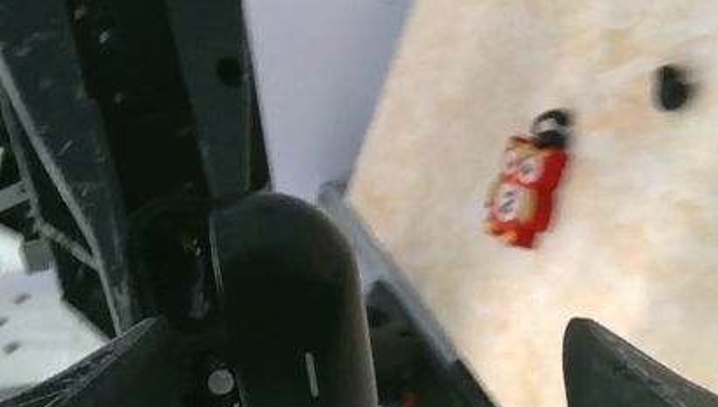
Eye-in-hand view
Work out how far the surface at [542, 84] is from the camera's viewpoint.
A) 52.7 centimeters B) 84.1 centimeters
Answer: A)
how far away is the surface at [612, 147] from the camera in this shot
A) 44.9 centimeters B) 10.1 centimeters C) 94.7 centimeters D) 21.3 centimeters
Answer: A)
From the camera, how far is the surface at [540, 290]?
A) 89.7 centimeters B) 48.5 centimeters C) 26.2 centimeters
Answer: B)
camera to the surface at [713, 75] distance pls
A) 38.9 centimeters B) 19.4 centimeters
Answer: A)
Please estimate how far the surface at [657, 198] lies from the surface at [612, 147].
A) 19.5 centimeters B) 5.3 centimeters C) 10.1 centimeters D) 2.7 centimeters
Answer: B)
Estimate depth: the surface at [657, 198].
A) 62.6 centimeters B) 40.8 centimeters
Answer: B)
